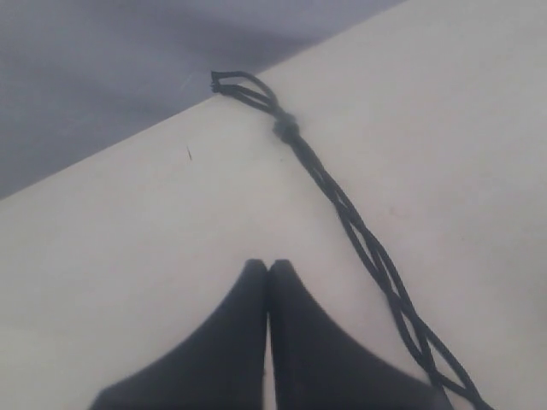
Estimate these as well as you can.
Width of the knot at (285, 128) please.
Around 3.3 centimetres.
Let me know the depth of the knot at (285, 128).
Around 52.5 centimetres.
